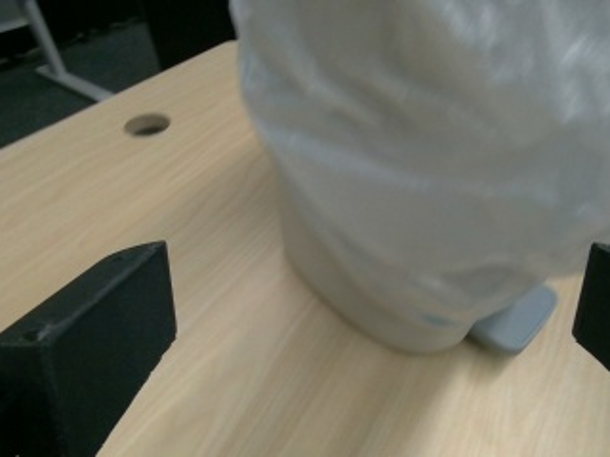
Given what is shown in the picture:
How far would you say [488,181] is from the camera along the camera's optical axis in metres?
0.144

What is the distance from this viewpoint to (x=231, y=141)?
46.3cm

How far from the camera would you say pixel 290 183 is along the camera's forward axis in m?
0.223

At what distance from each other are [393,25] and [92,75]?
217.6 cm

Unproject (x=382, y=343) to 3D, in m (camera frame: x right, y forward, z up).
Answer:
(0.055, 0.289, -0.082)

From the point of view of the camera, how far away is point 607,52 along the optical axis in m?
0.110

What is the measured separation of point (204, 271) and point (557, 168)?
269 mm

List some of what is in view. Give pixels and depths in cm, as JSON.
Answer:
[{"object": "liner", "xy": [466, 143], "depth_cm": 14.2}, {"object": "pedal", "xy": [513, 318], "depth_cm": 26.7}]

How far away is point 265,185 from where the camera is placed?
1.343 feet

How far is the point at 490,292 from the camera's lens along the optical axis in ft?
0.621

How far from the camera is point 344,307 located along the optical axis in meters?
0.295

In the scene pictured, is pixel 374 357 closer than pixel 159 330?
No

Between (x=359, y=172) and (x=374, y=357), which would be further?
(x=374, y=357)

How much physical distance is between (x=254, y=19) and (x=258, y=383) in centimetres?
21.3

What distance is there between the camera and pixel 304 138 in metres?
0.205

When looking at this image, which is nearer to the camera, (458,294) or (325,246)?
(458,294)

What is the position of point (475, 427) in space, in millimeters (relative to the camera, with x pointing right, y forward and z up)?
(106, 249, -124)

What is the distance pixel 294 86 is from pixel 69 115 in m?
1.857
